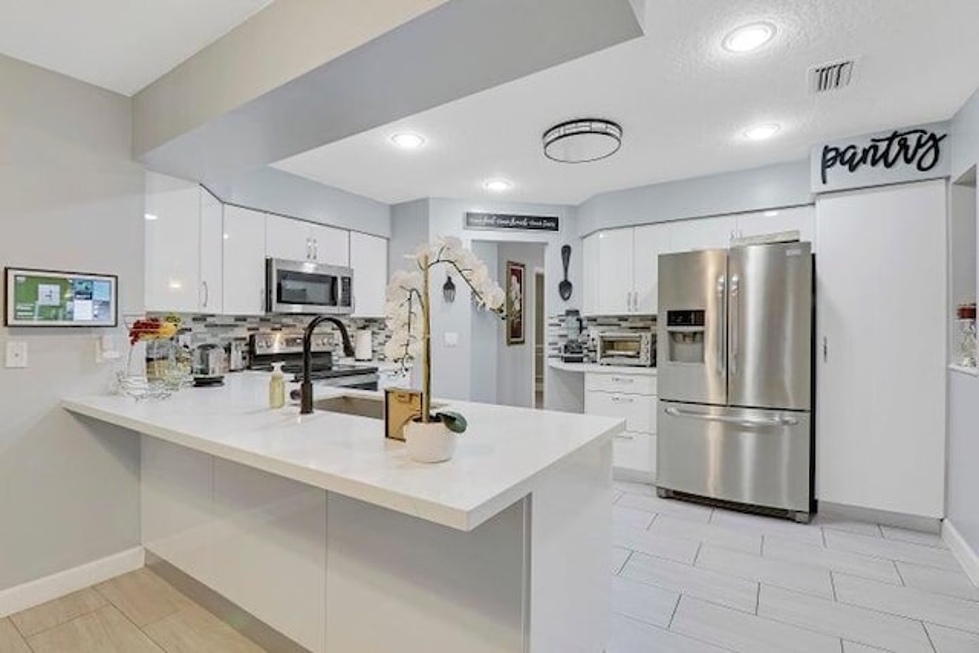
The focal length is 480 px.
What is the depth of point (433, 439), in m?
1.252
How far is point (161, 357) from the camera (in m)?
2.445
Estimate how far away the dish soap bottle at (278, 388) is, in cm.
197.1
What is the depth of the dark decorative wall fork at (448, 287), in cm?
444.9
